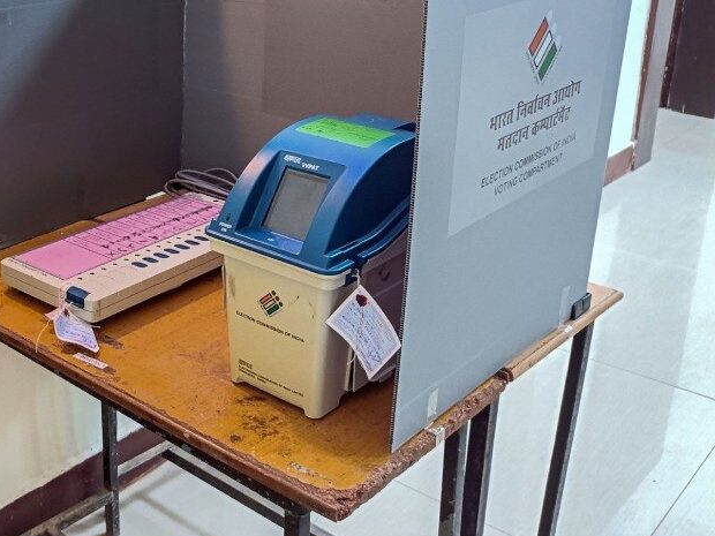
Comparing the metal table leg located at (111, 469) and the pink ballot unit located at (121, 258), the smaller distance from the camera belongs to the pink ballot unit.
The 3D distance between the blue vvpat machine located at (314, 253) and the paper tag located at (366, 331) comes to 0.12 m.
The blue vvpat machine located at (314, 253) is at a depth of 1.78 m.
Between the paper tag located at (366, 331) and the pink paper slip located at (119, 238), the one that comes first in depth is the paper tag.
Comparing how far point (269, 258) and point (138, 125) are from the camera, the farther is point (138, 125).
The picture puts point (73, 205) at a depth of 2.37 m.
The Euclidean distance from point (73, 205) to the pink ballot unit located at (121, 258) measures 0.24 m.
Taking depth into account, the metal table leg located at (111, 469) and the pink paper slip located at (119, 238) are 0.63 m apart.
